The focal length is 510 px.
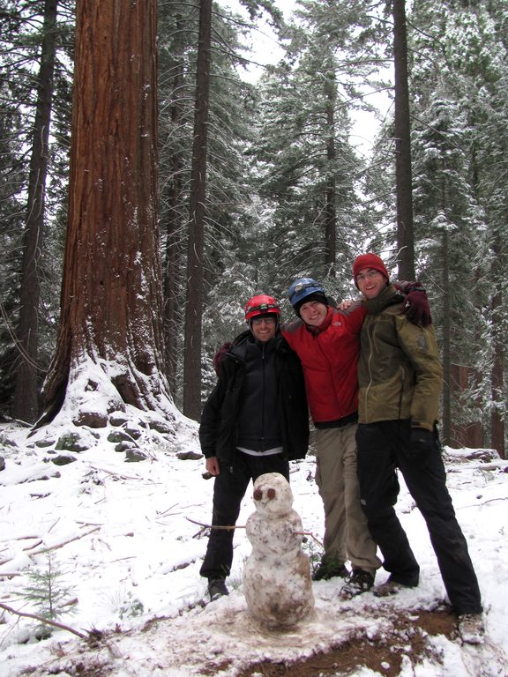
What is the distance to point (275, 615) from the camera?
2.76 meters

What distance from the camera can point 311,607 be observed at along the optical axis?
288cm

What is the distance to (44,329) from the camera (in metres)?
15.6

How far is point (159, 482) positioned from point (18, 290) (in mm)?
10651

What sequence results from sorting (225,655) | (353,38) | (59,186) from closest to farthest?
(225,655)
(353,38)
(59,186)

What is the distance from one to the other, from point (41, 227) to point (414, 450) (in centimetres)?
1249

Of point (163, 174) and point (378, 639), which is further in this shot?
point (163, 174)

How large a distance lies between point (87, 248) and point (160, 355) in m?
1.87

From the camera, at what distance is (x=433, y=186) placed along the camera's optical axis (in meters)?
16.6

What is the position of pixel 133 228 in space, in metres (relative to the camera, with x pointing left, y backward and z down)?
(1.76, -7.39, -1.61)

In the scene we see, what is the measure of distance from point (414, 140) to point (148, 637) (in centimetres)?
1779

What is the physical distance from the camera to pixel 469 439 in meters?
23.4

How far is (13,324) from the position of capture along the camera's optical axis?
1423 cm

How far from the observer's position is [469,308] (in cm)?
1898

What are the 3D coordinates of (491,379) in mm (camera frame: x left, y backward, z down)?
(-9319, -19812, 1608)

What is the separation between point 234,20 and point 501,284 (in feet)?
39.6

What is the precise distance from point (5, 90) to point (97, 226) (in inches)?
404

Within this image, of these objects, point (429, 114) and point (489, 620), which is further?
point (429, 114)

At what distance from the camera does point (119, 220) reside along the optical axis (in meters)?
7.28

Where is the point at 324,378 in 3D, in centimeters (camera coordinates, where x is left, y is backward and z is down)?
(-50, -361, 29)

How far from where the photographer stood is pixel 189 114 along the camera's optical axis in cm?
1452

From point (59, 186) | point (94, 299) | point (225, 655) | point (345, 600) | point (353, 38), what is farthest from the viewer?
point (59, 186)

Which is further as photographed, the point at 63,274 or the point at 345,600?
the point at 63,274
